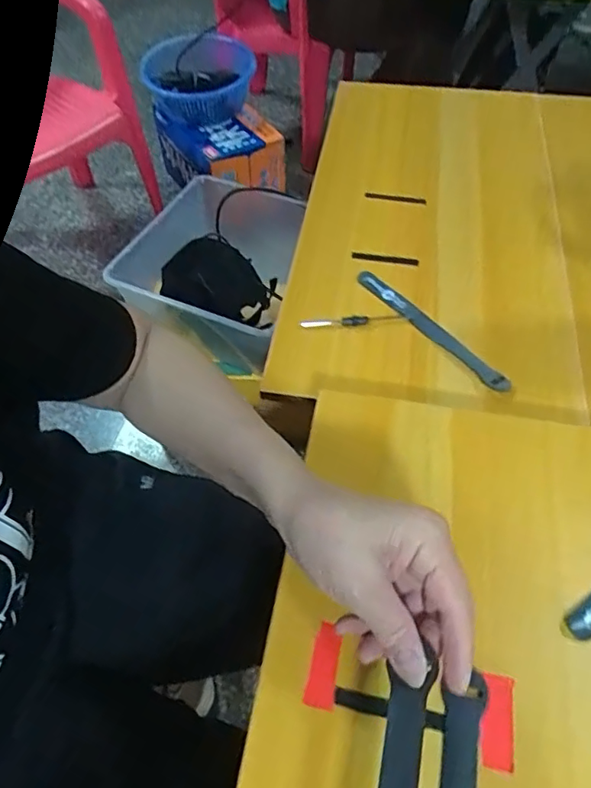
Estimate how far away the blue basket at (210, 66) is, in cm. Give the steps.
Opposite edges: (139, 71), (255, 71)
Physical span across the view ≈ 29.0 cm
Apparent span = 255 − 139 = 116 px
Focal length ≈ 540 px
Depth = focal length × physical span / apparent span = 540 × 29.0 / 116 = 135.0 cm
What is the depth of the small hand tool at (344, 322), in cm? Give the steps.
Opposite edges: (300, 322), (401, 319)
Physical span across the view ≈ 10.2 cm
Apparent span = √((401 − 300)² + (322 − 319)²) = 101 px
Depth = focal length × physical span / apparent span = 540 × 10.2 / 101 = 54.5 cm
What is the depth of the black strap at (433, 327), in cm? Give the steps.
Opposite edges: (359, 273), (508, 391)
Physical span across the view ≈ 19.0 cm
Apparent span = √((508 − 359)² + (391 − 273)²) = 190 px
Depth = focal length × physical span / apparent span = 540 × 19.0 / 190 = 54.0 cm
